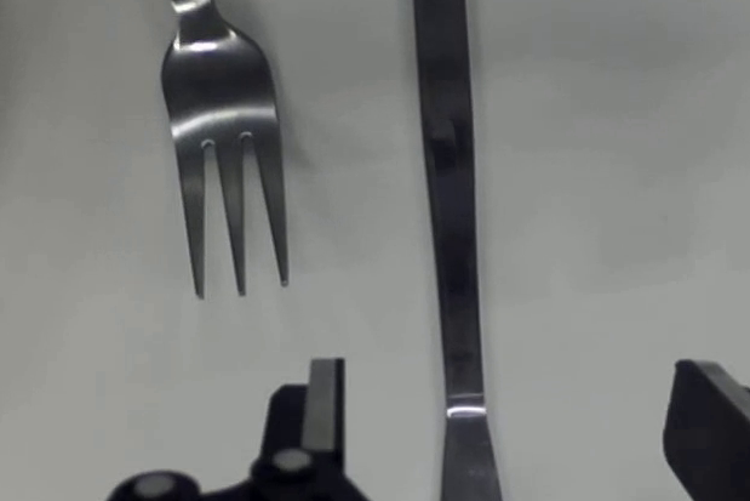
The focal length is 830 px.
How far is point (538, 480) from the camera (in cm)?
20.6
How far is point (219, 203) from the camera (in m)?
0.20
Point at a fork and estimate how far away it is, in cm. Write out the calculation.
Location: (219, 89)
Endpoints: (163, 85), (269, 68)
Size in the image = √((269 − 163)² + (85 − 68)²) = 107 px
Real size ≈ 2.4 cm
Depth = focal length × real size ÷ size in the image = 830 × 2.4 ÷ 107 = 18.6 cm
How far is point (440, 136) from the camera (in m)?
0.19
